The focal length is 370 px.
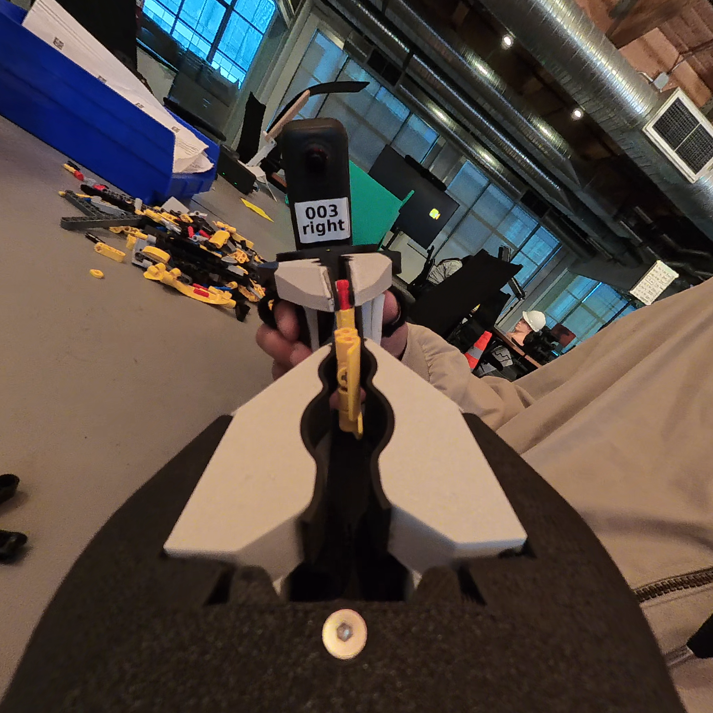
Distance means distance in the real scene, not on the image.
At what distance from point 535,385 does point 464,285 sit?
1076 mm

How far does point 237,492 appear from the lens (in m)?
0.072

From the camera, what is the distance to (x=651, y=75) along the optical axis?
346.4 centimetres

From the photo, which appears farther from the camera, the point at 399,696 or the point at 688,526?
the point at 688,526

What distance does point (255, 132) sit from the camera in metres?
2.933

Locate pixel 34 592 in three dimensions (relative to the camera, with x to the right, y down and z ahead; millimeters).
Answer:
(-116, 86, 126)

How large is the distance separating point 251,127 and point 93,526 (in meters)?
3.327

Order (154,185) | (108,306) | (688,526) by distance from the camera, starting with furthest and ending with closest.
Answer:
(154,185) > (108,306) > (688,526)

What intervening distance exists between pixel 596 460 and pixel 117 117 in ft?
2.059

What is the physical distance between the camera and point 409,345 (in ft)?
1.179

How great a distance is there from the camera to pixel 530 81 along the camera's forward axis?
4342 millimetres

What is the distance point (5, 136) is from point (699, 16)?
4.503m

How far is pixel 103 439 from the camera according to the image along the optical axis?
0.190m

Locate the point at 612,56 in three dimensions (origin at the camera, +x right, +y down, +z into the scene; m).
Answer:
(1.979, -2.301, 3.037)

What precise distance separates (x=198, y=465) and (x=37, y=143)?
1.948ft

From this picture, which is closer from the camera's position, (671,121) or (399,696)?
(399,696)

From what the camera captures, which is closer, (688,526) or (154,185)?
(688,526)

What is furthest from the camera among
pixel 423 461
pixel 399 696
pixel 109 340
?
pixel 109 340

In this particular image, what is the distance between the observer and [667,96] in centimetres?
309.3

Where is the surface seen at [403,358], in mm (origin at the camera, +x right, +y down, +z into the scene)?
(43, 4, 345)

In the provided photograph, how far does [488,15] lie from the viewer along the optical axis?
394.0 centimetres

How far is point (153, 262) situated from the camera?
1.214 feet

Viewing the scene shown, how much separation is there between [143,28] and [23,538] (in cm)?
677.6
